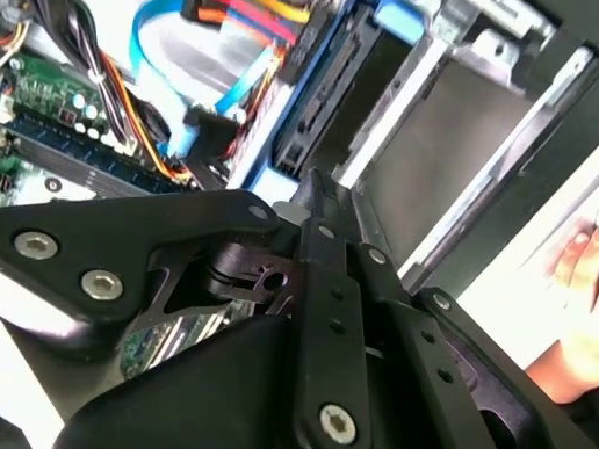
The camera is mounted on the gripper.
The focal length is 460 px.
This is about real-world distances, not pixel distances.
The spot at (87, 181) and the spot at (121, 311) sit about 285 millimeters from each other.
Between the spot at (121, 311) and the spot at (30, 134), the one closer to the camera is the spot at (121, 311).
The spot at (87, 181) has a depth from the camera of 320 millimeters.
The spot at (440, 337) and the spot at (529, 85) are 107 millimeters apart.
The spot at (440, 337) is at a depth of 96 millimeters.
